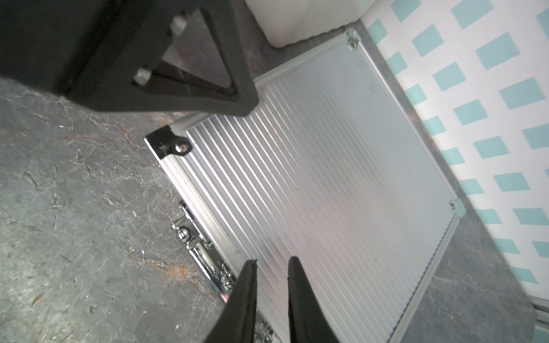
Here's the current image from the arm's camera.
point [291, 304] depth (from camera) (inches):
3.0
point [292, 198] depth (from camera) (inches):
5.4
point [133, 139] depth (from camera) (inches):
6.3
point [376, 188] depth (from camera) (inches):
6.7
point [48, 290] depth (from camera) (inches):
5.0
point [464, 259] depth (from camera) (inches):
11.2
